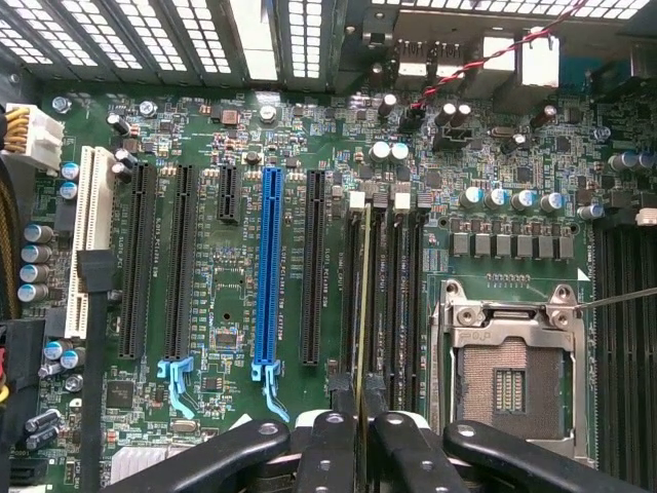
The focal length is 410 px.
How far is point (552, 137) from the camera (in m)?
0.206
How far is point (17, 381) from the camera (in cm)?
16.7
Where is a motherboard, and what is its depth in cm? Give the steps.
Position in the image: (302, 240)
Opposite edges: (32, 288), (592, 296)
Size in pixels = √((592 - 32)² + (296 - 288)²) = 560 px
Real size ≈ 26.7 cm
Depth = focal length × real size / size in pixels = 410 × 26.7 / 560 = 19.5 cm
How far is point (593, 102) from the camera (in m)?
0.208
